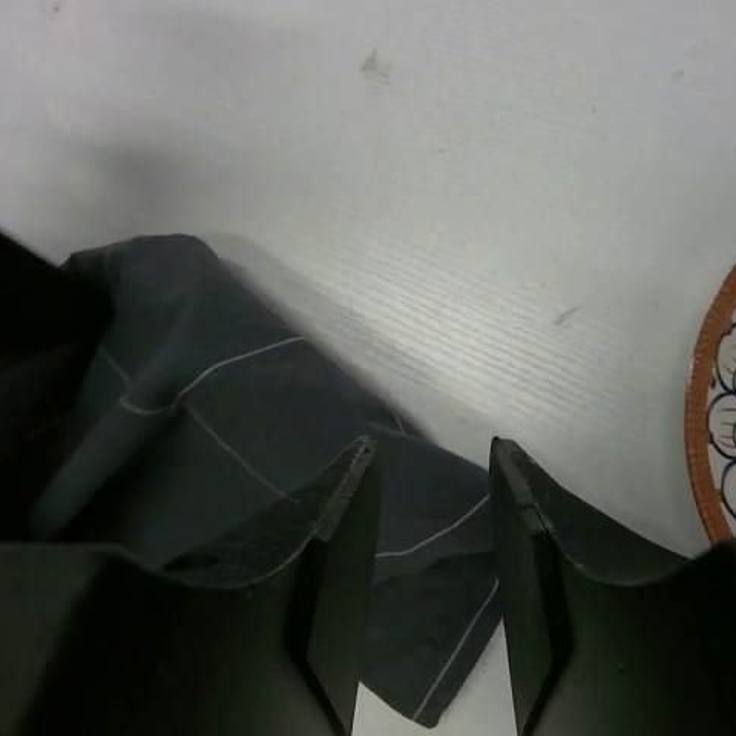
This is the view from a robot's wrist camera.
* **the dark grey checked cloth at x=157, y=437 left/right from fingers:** 12.0 cm to the left
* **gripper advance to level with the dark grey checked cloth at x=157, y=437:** 6.5 cm
